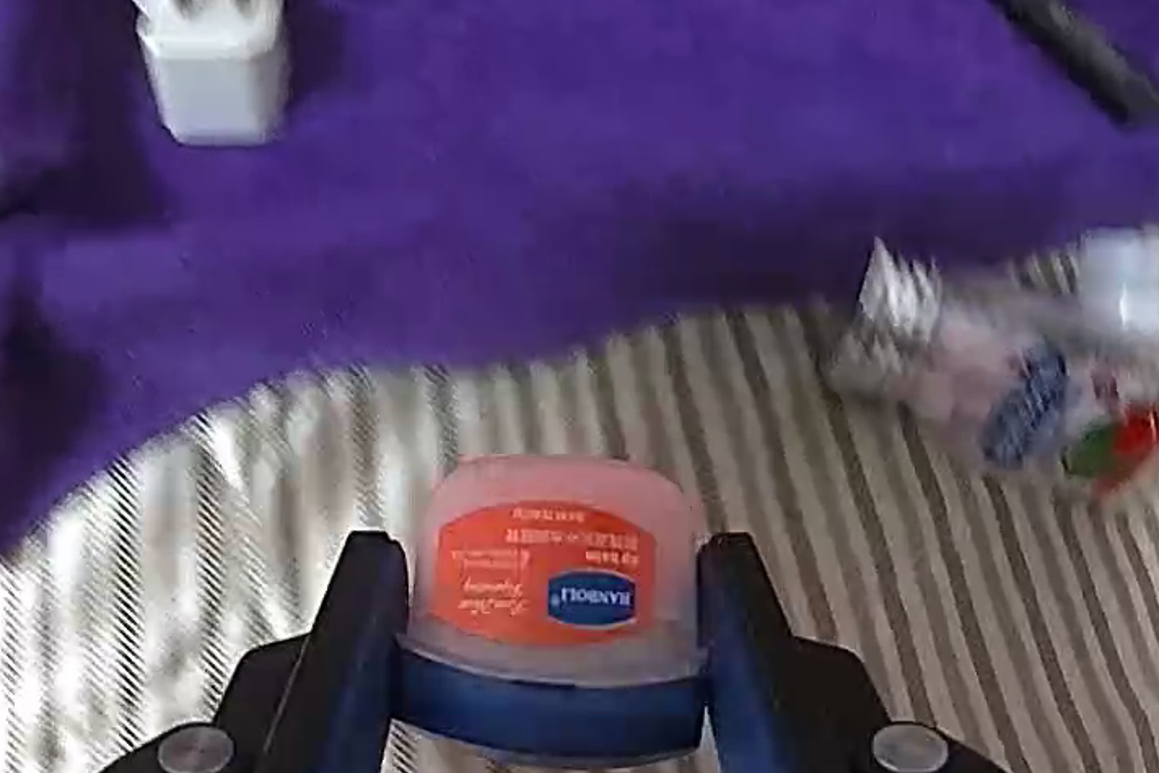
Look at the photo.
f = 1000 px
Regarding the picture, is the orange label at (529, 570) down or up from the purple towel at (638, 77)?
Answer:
down
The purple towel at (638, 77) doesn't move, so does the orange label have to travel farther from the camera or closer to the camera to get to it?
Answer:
farther
